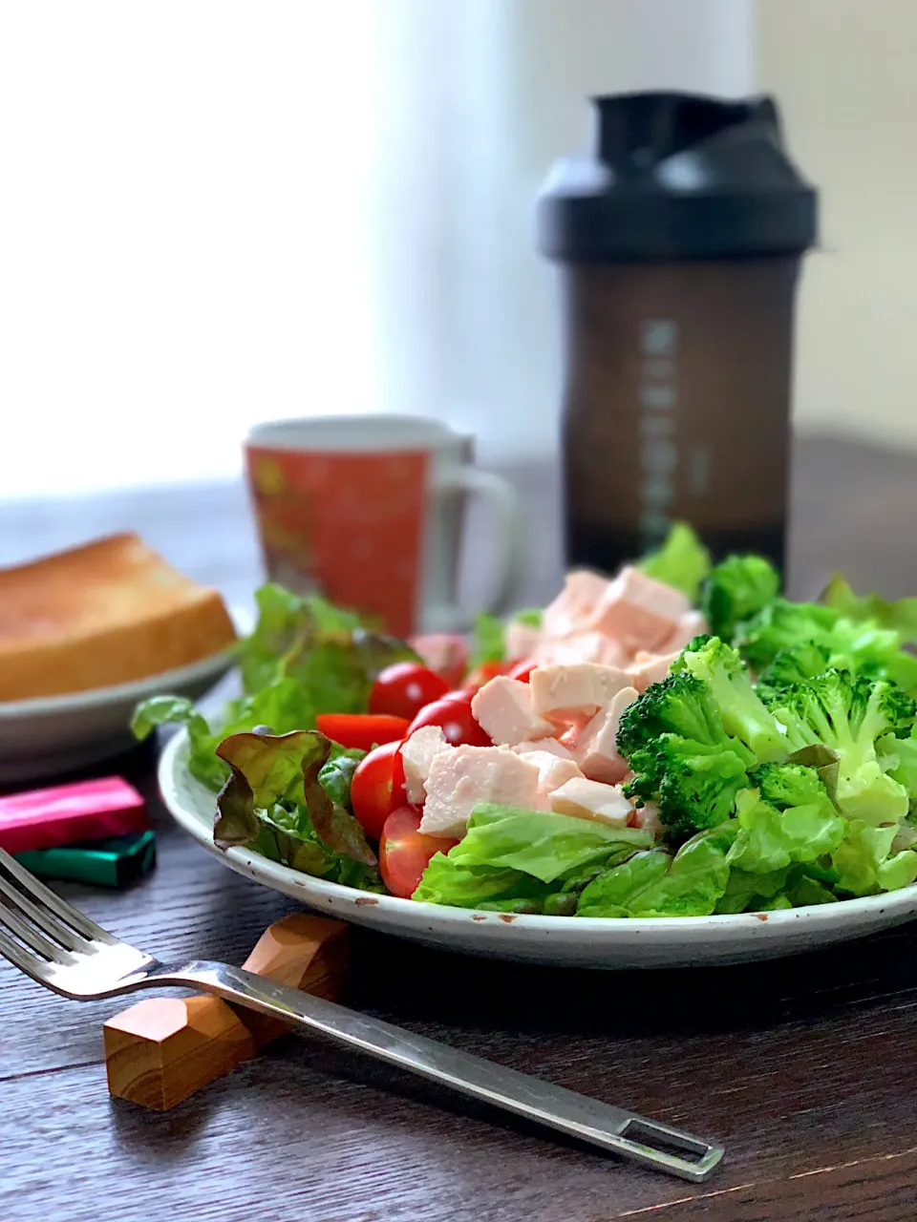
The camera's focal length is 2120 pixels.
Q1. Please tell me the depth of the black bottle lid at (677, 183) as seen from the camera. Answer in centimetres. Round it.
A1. roughly 75 centimetres

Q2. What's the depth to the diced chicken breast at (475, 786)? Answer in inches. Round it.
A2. roughly 21 inches

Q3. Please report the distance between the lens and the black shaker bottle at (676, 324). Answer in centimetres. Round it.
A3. roughly 79 centimetres

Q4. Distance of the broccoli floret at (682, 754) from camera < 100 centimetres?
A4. yep

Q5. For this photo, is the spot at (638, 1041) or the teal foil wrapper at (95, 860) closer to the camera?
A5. the spot at (638, 1041)

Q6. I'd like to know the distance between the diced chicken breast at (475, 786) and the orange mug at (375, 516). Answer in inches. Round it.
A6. roughly 11 inches

